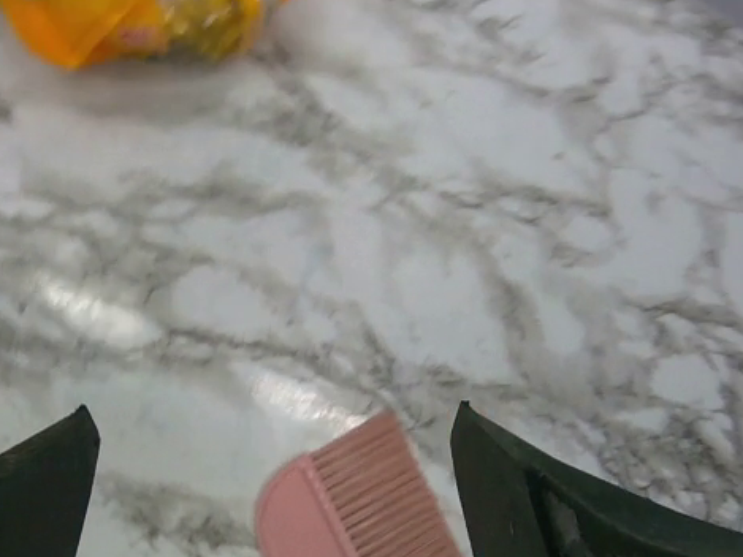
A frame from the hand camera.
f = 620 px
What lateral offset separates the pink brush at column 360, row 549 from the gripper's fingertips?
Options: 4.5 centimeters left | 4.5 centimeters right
4.5 centimeters right
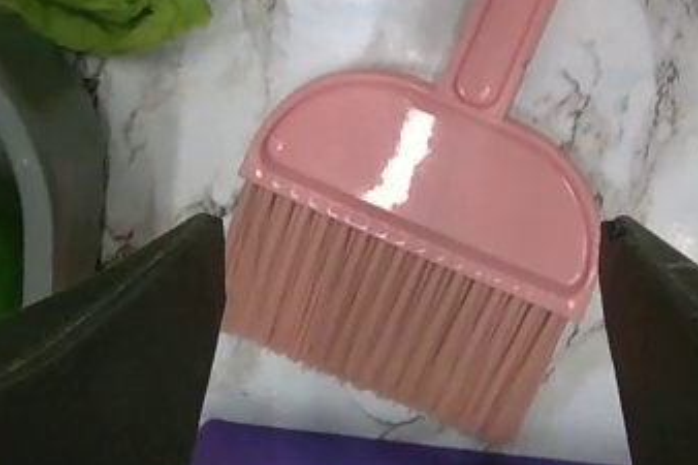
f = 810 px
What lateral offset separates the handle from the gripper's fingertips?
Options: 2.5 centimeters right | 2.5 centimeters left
2.5 centimeters right
